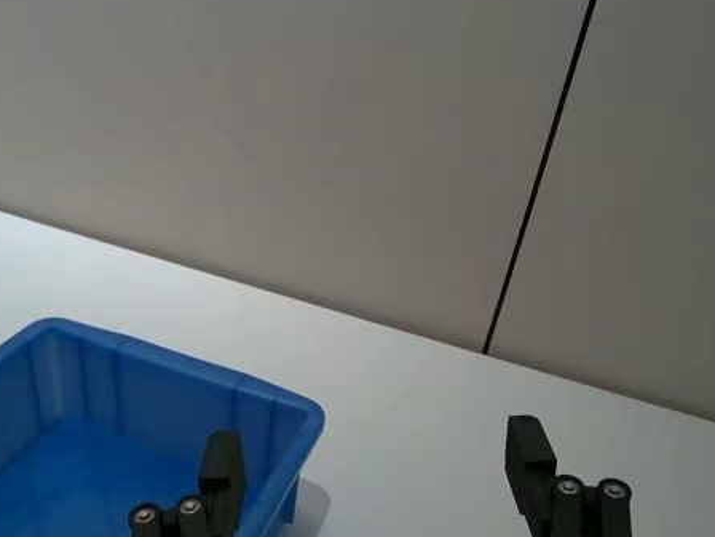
Q1. camera to the point at (117, 259) distance pls
[centimetres] No need to be exact. Answer in a sentence.
A1. The estimated depth of the point at (117, 259) from the camera is 56 cm.

Q2. The point at (259, 430) — depth in centimetres? No need to be exact. Answer in a sentence.
A2. From the viewpoint of this photo, the point at (259, 430) is 34 cm away.

Q3. Please identify which of the point at (283, 400) and the point at (75, 112) is nearest the camera. Answer in a sentence.
A3. In this photo, of the point at (283, 400) and the point at (75, 112), the one closer to the camera is the point at (283, 400).

